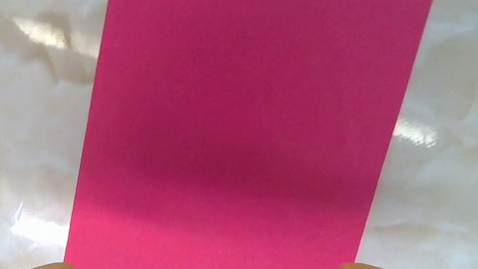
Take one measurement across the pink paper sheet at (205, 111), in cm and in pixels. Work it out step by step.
Physical span ≈ 9.5 cm
Endpoints: (93, 92), (387, 144)
Apparent span = √((387 - 93)² + (144 - 92)²) = 299 px
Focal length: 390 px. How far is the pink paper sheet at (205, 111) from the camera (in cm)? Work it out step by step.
Distance from the camera = focal length × physical span / apparent span = 390 × 9.5 / 299 = 12.4 cm
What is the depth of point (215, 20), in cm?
11.8
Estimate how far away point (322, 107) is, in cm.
12.3
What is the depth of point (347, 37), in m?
0.119
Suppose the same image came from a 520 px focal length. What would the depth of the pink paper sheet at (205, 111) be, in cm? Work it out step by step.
Distance from the camera = focal length × physical span / apparent span = 520 × 9.5 / 299 = 16.5 cm
